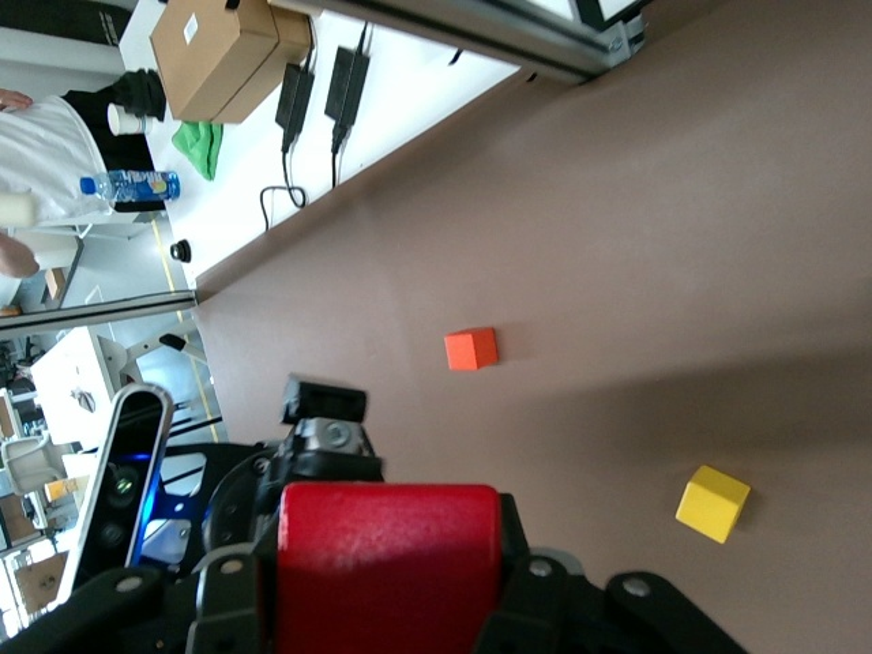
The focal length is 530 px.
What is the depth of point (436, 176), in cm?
75.4
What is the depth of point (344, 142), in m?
0.877
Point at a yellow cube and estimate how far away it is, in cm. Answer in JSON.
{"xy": [711, 503], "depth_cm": 52.8}
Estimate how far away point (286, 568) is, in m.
0.117
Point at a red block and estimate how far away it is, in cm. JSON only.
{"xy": [388, 559], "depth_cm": 11.6}
